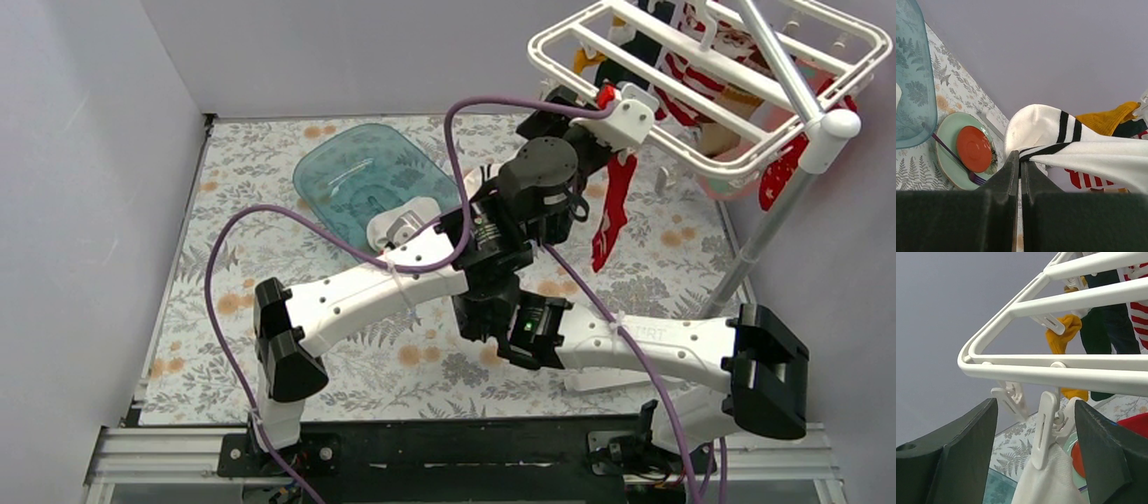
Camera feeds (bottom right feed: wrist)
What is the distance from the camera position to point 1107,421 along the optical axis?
100 millimetres

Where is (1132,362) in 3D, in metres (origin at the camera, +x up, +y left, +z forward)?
(0.008, -0.060, 0.122)

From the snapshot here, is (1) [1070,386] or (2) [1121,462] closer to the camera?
(2) [1121,462]

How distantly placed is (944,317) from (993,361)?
1.366 ft

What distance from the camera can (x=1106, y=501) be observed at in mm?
81

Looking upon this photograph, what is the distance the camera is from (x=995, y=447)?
29.05 inches

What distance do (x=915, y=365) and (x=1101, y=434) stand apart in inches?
23.80

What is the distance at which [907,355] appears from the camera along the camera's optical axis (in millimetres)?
592

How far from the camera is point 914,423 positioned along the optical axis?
2.308ft

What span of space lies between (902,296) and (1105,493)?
572 millimetres

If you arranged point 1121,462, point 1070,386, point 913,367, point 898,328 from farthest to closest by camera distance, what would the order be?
point 913,367 → point 898,328 → point 1070,386 → point 1121,462

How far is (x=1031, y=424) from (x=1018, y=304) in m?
0.534

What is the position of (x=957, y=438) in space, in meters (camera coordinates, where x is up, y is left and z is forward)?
(-0.022, 0.022, 0.084)

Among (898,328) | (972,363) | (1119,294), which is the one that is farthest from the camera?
(898,328)

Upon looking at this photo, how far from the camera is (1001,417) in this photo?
759 mm

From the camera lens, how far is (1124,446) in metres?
0.072

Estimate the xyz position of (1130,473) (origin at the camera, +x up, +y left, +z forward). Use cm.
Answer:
(-2.6, -2.9, 6.1)

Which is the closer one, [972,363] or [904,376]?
[972,363]

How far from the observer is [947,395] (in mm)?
678

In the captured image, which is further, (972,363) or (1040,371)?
(972,363)

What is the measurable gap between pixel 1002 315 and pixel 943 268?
0.347 m

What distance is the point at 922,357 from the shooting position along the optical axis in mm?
604

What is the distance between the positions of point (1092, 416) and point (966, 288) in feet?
1.684
